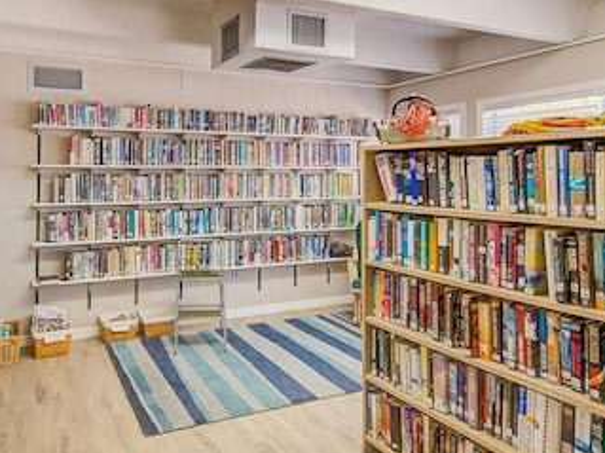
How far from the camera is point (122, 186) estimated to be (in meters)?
4.13

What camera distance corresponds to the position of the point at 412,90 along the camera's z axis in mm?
5406

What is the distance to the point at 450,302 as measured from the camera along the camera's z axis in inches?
87.7

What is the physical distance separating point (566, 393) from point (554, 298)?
1.02 feet

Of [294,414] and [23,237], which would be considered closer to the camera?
[294,414]

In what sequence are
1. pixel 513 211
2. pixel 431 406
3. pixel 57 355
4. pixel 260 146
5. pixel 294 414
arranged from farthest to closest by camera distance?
pixel 260 146 > pixel 57 355 > pixel 294 414 > pixel 431 406 > pixel 513 211

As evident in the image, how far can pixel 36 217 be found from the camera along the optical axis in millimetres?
3948

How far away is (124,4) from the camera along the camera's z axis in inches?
131

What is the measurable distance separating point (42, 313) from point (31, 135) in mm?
1470

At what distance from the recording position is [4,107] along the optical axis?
3.73 metres

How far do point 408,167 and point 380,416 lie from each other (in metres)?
1.25

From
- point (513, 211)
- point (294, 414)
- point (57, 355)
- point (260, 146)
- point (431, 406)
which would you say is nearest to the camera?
point (513, 211)

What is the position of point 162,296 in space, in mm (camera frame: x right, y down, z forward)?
(-1337, 646, 4586)

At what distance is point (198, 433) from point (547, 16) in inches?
143

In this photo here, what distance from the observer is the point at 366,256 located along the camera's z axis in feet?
8.56

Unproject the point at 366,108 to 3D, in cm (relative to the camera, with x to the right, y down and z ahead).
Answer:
(67, -131, 555)

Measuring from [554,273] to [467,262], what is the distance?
1.12ft

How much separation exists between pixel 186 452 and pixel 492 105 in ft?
12.2

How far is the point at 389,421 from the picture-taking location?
2585 millimetres

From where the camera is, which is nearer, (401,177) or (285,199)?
(401,177)

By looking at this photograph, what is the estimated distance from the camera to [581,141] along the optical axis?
1.83 m

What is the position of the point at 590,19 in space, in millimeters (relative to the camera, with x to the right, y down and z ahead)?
(2072, -1531, 3857)

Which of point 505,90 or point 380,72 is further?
point 380,72
